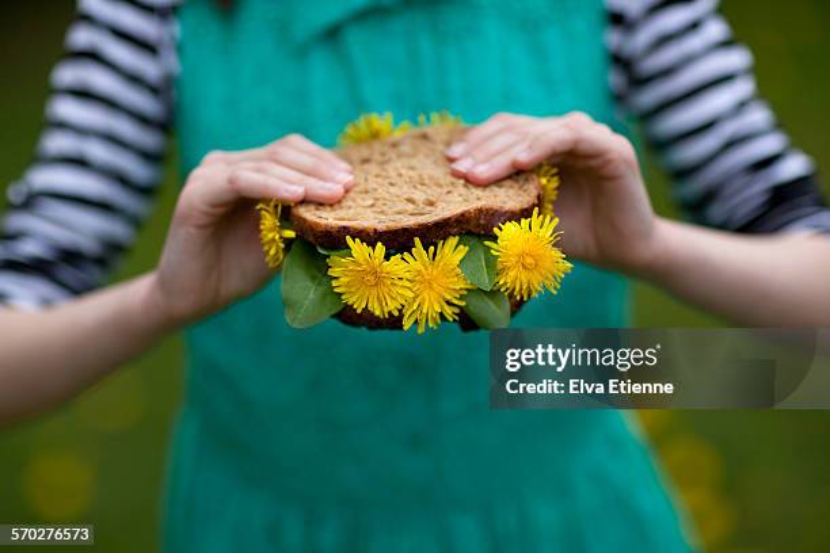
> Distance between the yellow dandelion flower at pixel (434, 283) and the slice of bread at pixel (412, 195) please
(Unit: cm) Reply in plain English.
Measured in 3D, the distance from the yellow dandelion flower at pixel (434, 283) to the slice of bread at pixel (412, 195) is 5.7 cm.
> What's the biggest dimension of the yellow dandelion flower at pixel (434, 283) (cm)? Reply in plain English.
The actual length of the yellow dandelion flower at pixel (434, 283) is close to 3.9 cm.
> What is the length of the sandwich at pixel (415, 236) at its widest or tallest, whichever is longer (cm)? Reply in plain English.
In the real world, the longest dimension of the sandwich at pixel (415, 236) is about 12.3 cm.
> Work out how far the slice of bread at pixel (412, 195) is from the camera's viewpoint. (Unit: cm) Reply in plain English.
The depth at the slice of bread at pixel (412, 195) is 58.2 cm.
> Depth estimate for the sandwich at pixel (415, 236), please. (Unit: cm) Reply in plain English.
In this image, the depth of the sandwich at pixel (415, 236) is roughly 55.1 cm.
